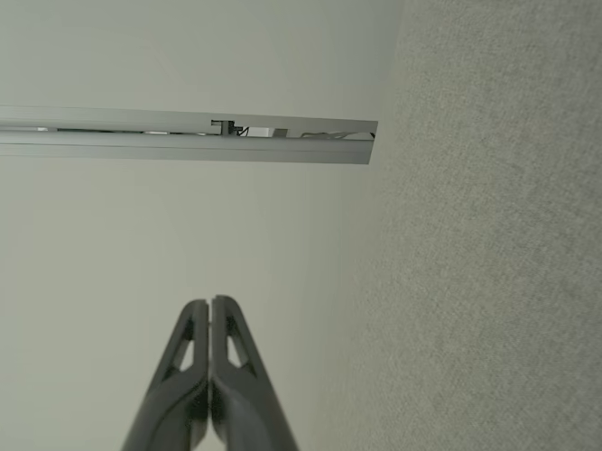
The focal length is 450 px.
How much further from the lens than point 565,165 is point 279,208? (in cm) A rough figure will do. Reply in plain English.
The camera's distance to point 279,208 is greater than its distance to point 565,165 by 54 cm.
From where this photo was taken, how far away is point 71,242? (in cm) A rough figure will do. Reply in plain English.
In this image, the depth of point 71,242 is roughly 68 cm.
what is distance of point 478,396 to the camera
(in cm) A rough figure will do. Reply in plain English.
Relative to the camera, point 478,396 sits at a depth of 22 cm.
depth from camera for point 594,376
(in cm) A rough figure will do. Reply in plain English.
Point 594,376 lies at roughly 17 cm from the camera.
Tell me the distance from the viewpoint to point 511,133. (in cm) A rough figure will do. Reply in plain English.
Point 511,133 has a depth from the camera of 22 cm.
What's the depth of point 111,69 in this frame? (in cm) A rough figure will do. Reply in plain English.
The image puts point 111,69 at a depth of 61 cm.
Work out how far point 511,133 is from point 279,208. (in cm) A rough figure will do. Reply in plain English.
The distance separating point 511,133 and point 279,208 is roughly 52 cm.
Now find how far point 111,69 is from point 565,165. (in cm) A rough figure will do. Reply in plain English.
Taking depth into account, point 565,165 and point 111,69 are 58 cm apart.
